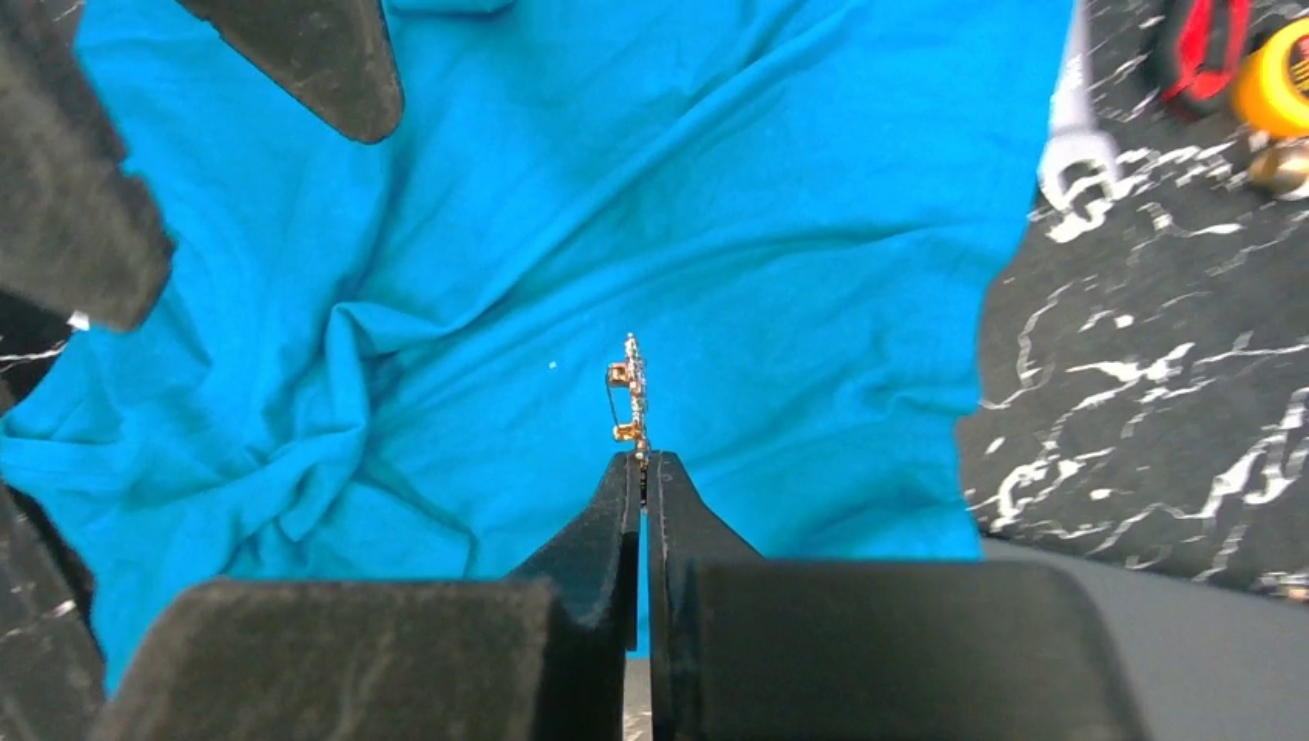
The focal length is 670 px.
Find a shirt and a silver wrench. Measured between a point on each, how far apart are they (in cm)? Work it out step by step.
Shirt: at (465, 278), depth ≈ 33.9 cm
Silver wrench: at (1076, 147), depth ≈ 34.8 cm
Gap in the image plane ≈ 32.5 cm
Depth gap = 34.8 - 33.9 = 0.9 cm
Total distance = sqrt(gap in the image plane^2 + depth gap^2) = sqrt(32.5^2 + 0.9^2) = 32.5 cm
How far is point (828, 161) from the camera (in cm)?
34.4
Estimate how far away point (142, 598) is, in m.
0.30
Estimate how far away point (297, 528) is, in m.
0.30
